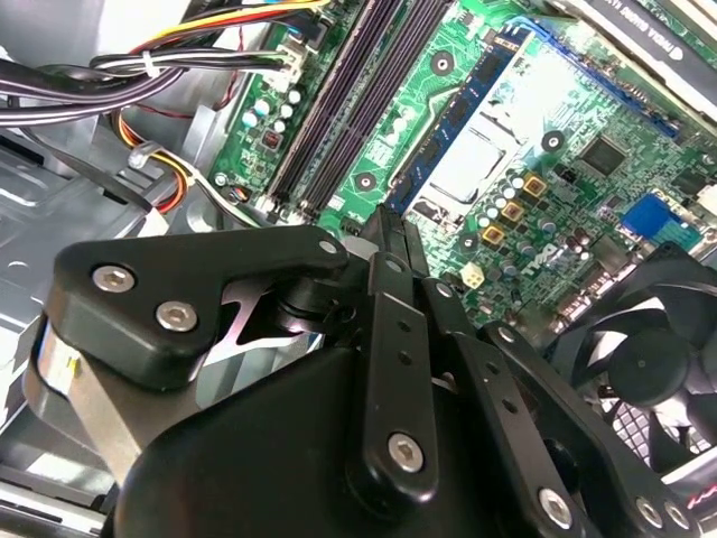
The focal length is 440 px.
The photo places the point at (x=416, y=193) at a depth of 25 cm.
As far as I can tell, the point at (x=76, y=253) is 7 cm from the camera.
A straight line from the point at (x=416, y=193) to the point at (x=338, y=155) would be 5 cm long.
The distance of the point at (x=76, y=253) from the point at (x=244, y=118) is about 18 cm.
